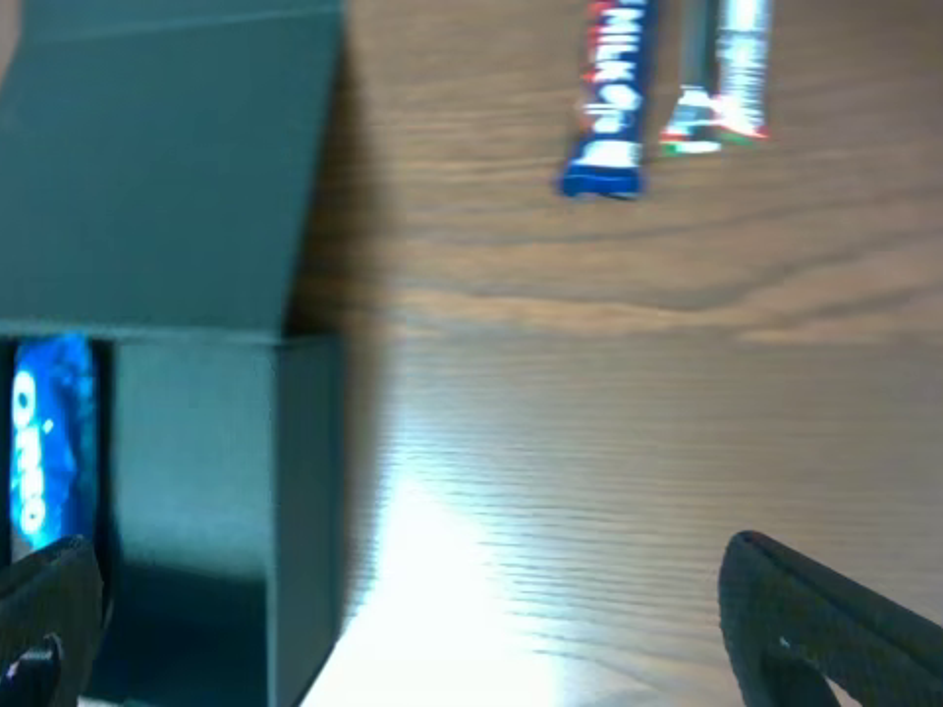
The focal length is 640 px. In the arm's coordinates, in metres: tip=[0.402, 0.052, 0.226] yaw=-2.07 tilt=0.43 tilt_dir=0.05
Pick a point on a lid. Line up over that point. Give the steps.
Lid: at (124, 224)
Going straight down, the gripper lands at: (510, 388)
Error right in the image ≈ -0.181 m
Error up in the image ≈ 0.079 m
Image right, in the arm's axes = (cos(yaw), sin(yaw)) = (cos(-2.07), sin(-2.07)) = (-0.479, -0.878)
Image up, in the arm's axes = (-sin(yaw), cos(yaw)) = (0.878, -0.479)
Move = error right · image right + error up · image up = -0.181 · (-0.479, -0.878) + 0.079 · (0.878, -0.479) = (0.156, 0.121) m
Target = tip + move = (0.402, 0.052) + (0.156, 0.121) = (0.558, 0.173) m
Length of the move = √(0.156² + 0.121²) = 0.197 m
Lined up before the move (within 0.02 m)? 0.197 ≥ 0.02, so no
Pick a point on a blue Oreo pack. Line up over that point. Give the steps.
Blue Oreo pack: at (55, 372)
Going straight down, the gripper lands at: (510, 388)
Error right in the image ≈ -0.244 m
Error up in the image ≈ 0.003 m
Image right, in the arm's axes = (cos(yaw), sin(yaw)) = (cos(-2.07), sin(-2.07)) = (-0.479, -0.878)
Image up, in the arm's axes = (-sin(yaw), cos(yaw)) = (0.878, -0.479)
Move = error right · image right + error up · image up = -0.244 · (-0.479, -0.878) + 0.003 · (0.878, -0.479) = (0.120, 0.213) m
Target = tip + move = (0.402, 0.052) + (0.120, 0.213) = (0.522, 0.265) m
Length of the move = √(0.120² + 0.213²) = 0.244 m
Lined up before the move (within 0.02 m)? 0.244 ≥ 0.02, so no
